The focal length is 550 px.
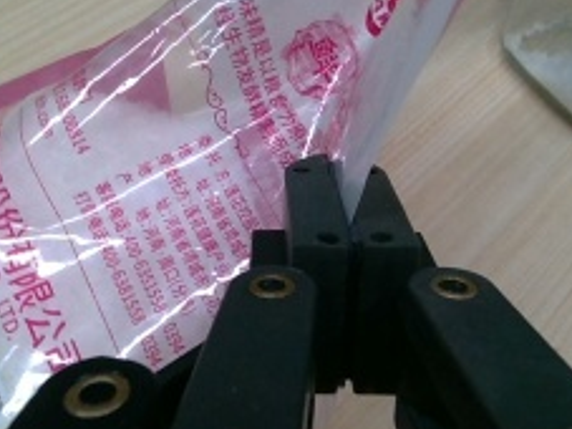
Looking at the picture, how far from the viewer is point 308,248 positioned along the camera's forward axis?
83 mm

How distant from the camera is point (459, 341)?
0.064 metres

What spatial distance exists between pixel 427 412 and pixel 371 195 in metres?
0.038

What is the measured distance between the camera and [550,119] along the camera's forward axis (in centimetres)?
20.3

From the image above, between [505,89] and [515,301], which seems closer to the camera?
[515,301]

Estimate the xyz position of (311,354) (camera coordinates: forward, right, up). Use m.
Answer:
(0.064, 0.003, -0.016)

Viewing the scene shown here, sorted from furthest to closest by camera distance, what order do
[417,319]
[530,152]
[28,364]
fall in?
[530,152] > [28,364] > [417,319]

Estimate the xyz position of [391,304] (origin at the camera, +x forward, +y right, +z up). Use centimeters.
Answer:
(8.2, 1.6, -1.3)

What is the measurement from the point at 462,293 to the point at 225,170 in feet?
0.215

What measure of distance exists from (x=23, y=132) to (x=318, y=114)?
7.0 cm

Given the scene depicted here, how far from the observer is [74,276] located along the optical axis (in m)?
0.121

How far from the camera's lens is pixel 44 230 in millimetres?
124

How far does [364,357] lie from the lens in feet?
0.279

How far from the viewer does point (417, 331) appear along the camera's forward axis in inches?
2.84

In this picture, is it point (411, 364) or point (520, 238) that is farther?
point (520, 238)

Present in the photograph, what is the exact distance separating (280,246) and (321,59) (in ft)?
0.173

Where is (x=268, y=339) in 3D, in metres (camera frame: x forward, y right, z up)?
(0.065, -0.002, -0.015)

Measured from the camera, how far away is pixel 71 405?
5.9 cm

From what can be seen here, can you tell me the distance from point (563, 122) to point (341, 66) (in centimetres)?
11.9

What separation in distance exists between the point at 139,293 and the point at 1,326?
0.108 feet

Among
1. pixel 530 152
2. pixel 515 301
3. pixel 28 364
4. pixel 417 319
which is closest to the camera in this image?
pixel 417 319

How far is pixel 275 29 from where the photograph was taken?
12.6cm

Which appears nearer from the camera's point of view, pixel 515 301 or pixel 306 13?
pixel 306 13
